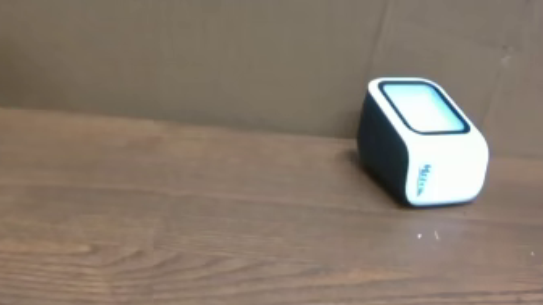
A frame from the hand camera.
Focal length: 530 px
Operator: Compute the depth of point (325, 8) in camera coordinates. A rough figure will do. Say it as you would aloud.
Robot: Five hundred eighty-seven millimetres.
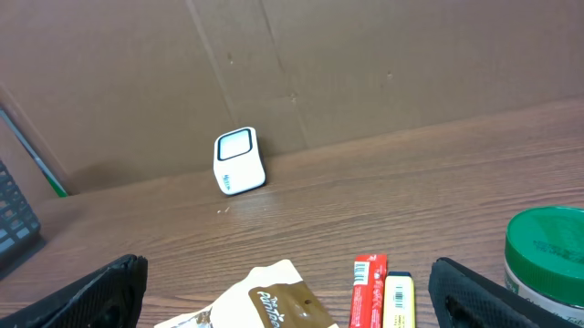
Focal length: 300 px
Operator: Compute the depth of point (292, 261) in camera coordinates. A rough figure will do. Say it as you would aloud.
Robot: Three hundred fifty-nine millimetres.
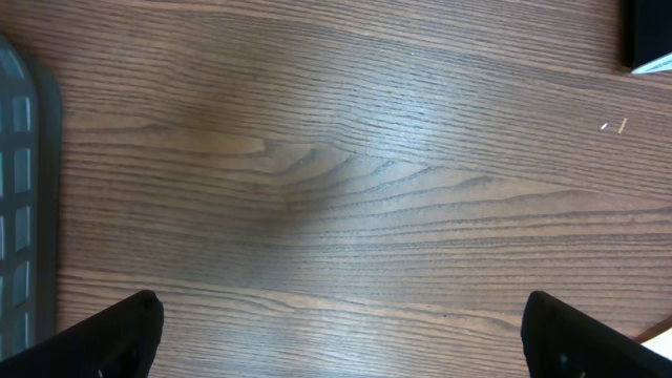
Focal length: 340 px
Operator: Compute the depth of point (317, 45) in camera coordinates. A rough figure will do. Say it as you would aloud.
Robot: Two hundred fifty-three millimetres.
